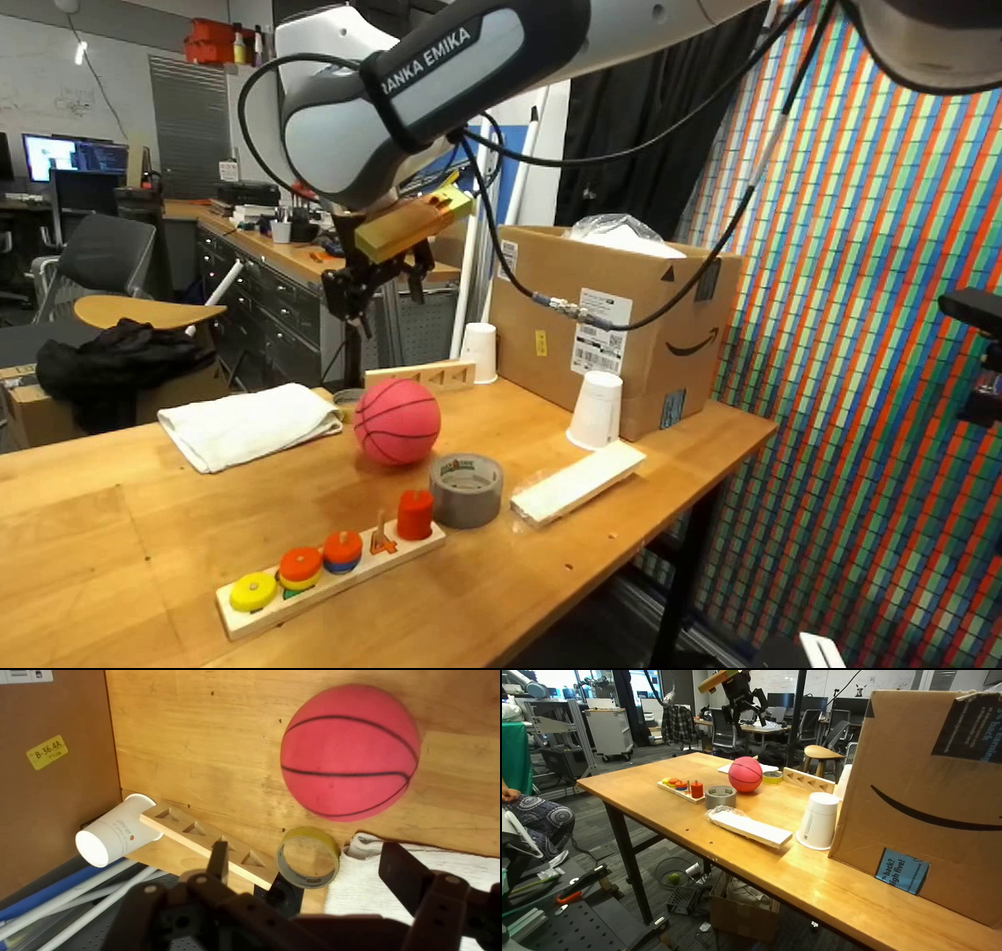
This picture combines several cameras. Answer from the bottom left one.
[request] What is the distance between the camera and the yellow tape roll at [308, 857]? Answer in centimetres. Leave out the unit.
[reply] 39.3
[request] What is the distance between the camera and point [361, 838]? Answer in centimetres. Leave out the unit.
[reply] 34.7
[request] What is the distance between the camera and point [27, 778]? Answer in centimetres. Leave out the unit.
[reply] 34.3
